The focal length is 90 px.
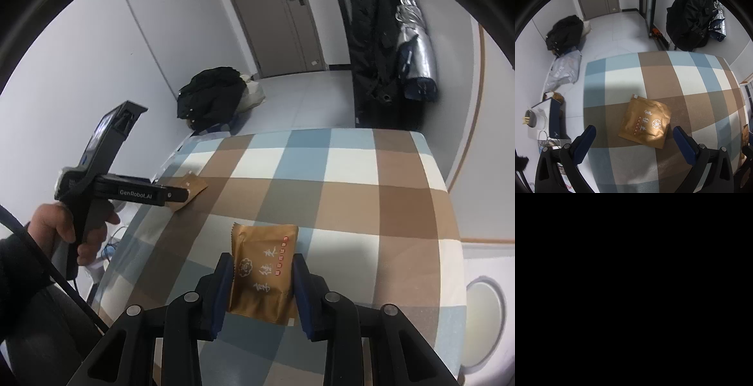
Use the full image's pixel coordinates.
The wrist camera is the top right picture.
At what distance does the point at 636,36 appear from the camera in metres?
0.861

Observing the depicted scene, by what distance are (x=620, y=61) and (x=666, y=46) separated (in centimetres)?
81.3

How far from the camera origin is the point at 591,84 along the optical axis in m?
0.147

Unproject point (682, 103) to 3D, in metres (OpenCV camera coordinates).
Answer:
(0.080, 0.003, 0.134)

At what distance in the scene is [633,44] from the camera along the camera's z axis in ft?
2.630

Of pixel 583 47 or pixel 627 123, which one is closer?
pixel 627 123

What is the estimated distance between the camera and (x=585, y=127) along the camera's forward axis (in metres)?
0.123

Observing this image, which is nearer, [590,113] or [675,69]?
[590,113]

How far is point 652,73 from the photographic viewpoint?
152mm

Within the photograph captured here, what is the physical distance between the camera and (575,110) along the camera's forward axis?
0.580 metres

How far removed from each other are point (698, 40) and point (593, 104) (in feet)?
1.550

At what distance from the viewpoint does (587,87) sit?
0.146 m

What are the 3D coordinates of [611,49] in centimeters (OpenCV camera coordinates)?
(-22.3, -51.3, 78.5)

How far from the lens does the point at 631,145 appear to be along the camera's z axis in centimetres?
11.5

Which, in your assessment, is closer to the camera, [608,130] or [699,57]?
[608,130]

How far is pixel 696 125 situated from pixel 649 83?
0.108 metres

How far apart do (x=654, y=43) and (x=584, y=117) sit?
98.1cm
